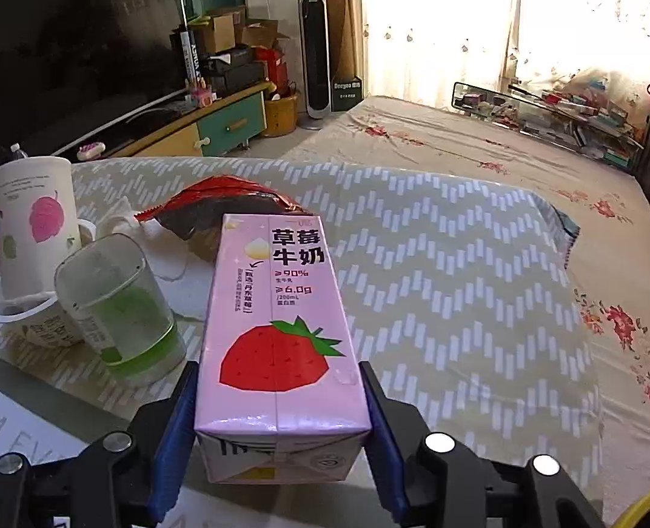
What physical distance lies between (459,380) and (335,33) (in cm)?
255.6

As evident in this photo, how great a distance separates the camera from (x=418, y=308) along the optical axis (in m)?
0.217

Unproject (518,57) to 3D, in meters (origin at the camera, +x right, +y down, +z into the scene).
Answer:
(1.290, -1.324, 1.910)

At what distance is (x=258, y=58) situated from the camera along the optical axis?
74.58 inches

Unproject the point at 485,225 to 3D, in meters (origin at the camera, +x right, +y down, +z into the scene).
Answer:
(0.119, -0.029, 0.257)

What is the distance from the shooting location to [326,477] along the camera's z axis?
0.109 metres

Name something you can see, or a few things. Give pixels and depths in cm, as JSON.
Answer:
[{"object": "tablecloth", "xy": [432, 271], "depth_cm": 23.5}, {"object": "pink carton", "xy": [278, 332], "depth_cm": 11.6}]

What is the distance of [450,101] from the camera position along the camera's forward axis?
2.297m

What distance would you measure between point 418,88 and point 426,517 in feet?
8.910

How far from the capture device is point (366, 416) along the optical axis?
0.094 meters

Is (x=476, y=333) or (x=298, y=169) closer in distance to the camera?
(x=476, y=333)

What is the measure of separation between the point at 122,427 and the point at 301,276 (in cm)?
12.4

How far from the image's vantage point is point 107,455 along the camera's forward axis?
0.202ft

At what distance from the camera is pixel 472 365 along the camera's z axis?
0.188 meters

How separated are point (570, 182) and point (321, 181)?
167.9 cm

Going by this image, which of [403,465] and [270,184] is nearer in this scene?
[403,465]

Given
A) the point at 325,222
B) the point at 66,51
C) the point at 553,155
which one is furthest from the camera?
the point at 553,155

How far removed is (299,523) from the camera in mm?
130
